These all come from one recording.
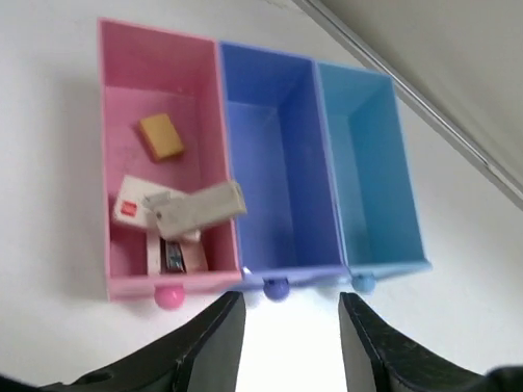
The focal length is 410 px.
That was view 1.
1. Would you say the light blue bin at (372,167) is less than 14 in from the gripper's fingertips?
Yes
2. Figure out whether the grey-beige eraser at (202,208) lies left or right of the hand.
Left
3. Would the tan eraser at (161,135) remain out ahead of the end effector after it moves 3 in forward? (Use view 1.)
Yes
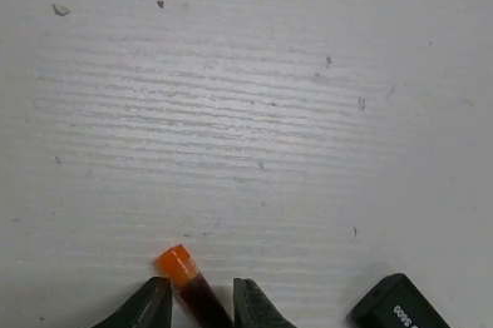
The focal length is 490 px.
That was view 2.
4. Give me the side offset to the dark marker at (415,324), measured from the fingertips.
2.8 in right
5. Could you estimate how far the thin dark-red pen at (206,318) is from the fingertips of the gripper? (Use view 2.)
0.4 in
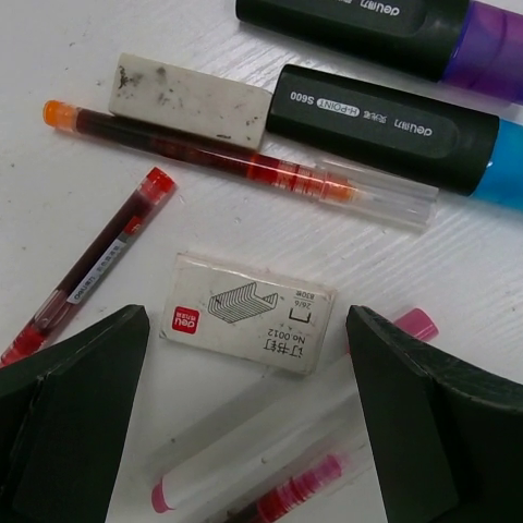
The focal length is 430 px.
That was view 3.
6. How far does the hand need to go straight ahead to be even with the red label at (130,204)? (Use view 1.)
4.0 in
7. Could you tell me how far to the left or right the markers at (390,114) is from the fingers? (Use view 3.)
1.9 in right
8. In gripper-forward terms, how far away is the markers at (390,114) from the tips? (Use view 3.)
1.7 in
